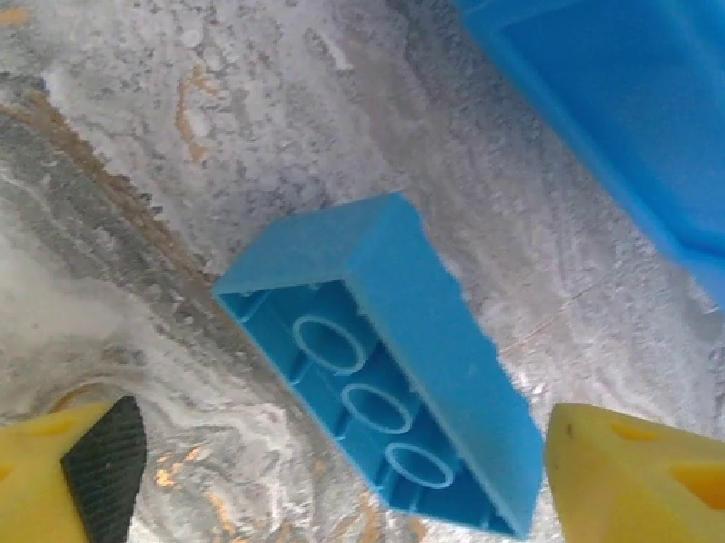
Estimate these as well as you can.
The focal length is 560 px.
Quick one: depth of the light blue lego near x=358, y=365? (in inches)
3.5 in

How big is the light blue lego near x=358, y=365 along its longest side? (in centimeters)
6.8 cm

